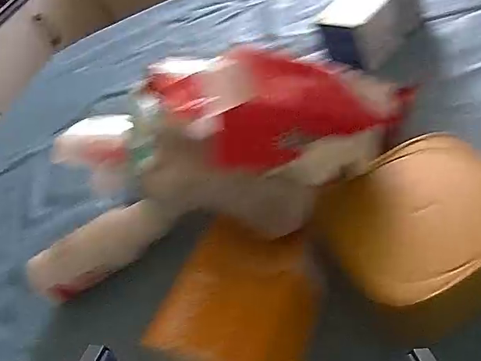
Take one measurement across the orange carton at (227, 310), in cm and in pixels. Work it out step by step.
Physical size ~ 5.6 cm
Edge pixels: (168, 292), (312, 336)
Size in the image = sqrt((312 - 168)**2 + (336 - 292)**2) = 151 px
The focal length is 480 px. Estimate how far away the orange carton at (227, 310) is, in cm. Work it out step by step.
Depth = focal length * physical size / size in the image = 480 * 5.6 / 151 = 17.8 cm
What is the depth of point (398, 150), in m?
0.18
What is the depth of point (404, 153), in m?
0.17
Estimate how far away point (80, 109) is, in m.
0.43
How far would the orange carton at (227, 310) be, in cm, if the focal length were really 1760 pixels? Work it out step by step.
Depth = focal length * physical size / size in the image = 1760 * 5.6 / 151 = 65.3 cm
